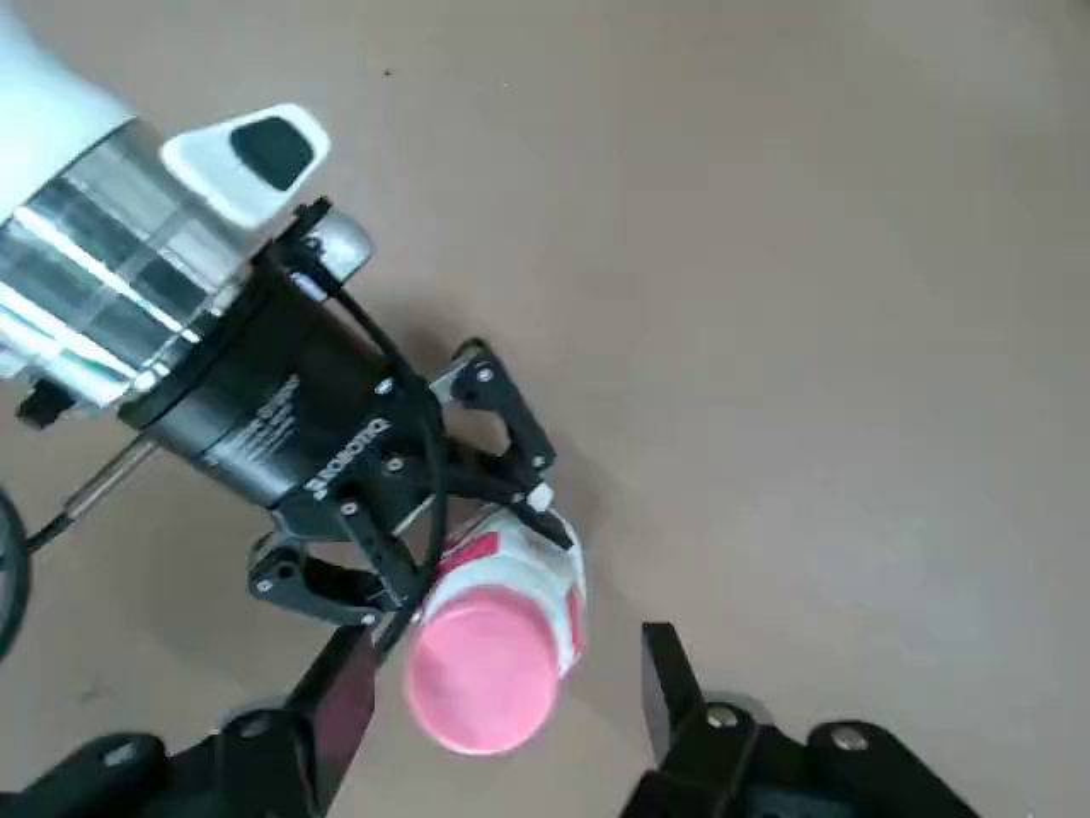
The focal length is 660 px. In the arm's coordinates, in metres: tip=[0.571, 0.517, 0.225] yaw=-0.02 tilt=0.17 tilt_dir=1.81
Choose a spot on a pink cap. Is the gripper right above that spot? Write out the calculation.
Pink cap: pixel (486, 668)
Going straight down, the gripper lands at: (511, 643)
Error right in the image ≈ -0.005 m
Error up in the image ≈ -0.004 m
Image right, in the arm's axes = (cos(yaw), sin(yaw)) = (cos(-0.02), sin(-0.02)) = (1.000, -0.020)
Image up, in the arm's axes = (-sin(yaw), cos(yaw)) = (0.020, 1.000)
Move = error right × image right + error up × image up = -0.005 × (1.000, -0.020) + (-0.004) × (0.020, 1.000) = (-0.005, -0.004) m
Target = tip + move = (0.571, 0.517) + (-0.005, -0.004) = (0.566, 0.513) m
Length of the move = √((-0.005)² + (-0.004)²) = 0.006 m
Lined up (within 0.02 m)? 0.006 < 0.02, so yes
